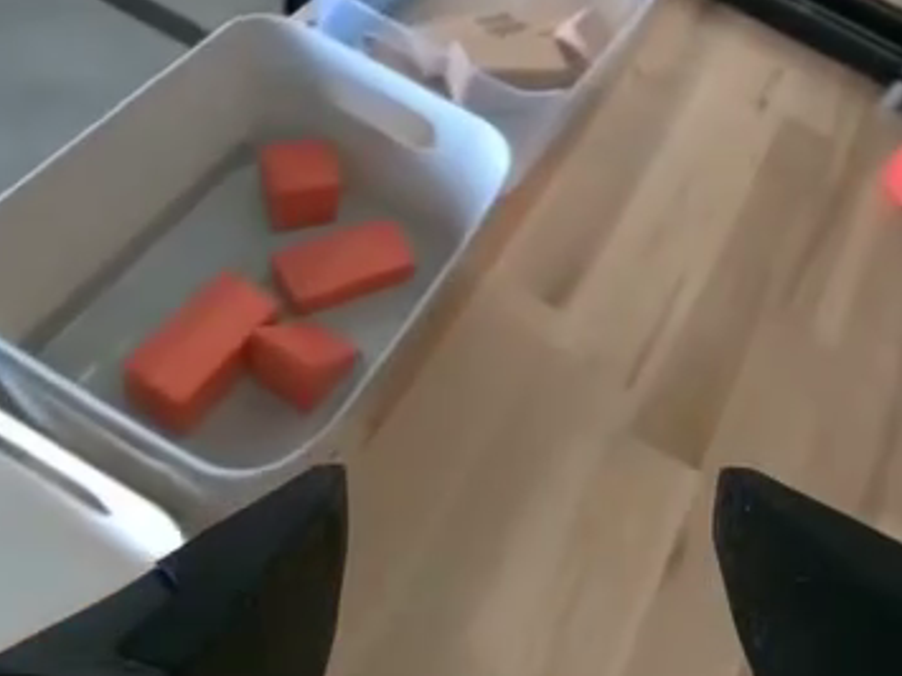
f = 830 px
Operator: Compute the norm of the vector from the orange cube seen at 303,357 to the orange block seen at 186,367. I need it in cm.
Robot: about 4.4 cm
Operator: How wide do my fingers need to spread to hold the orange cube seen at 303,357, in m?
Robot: about 0.036 m
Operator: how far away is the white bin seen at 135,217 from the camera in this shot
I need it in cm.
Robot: about 36.0 cm
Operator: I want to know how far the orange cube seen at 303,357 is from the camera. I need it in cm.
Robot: about 31.5 cm
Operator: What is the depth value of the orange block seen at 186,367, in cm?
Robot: about 31.3 cm
